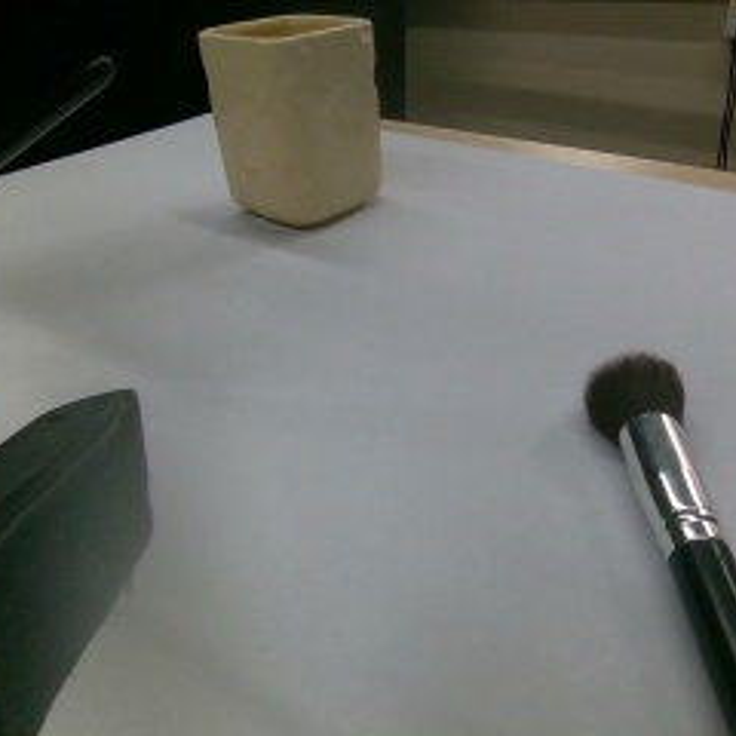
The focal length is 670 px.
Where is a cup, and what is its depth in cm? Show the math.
Position in the image: (295, 118)
Edges: (216, 128), (378, 113)
Size in the image = √((378 - 216)² + (128 - 113)²) = 163 px
Real size ≈ 9.8 cm
Distance from the camera = focal length × real size / size in the image = 670 × 9.8 / 163 = 40.3 cm
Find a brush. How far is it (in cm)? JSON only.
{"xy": [679, 507], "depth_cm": 18.9}
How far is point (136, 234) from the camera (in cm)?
42.0
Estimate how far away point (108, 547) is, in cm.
7.5
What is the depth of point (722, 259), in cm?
34.7
